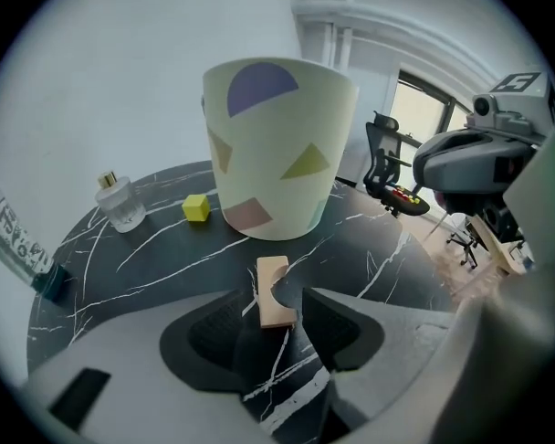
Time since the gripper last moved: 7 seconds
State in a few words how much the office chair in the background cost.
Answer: Can't tell from the photo.
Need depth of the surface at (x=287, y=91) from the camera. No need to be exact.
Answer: 7 cm
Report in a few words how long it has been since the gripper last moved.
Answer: 7 seconds
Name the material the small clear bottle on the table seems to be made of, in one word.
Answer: Glass
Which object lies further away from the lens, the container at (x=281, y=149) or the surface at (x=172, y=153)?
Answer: the surface at (x=172, y=153)
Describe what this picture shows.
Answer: A robot gripper's dark fingertips are on either side of a small tan block with a curved notch on a black marble-patterned table, with a large patterned bin, a yellow cube and bottles nearby.
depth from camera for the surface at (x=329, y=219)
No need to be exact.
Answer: 23 cm
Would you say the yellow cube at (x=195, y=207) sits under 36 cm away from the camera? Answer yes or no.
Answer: yes
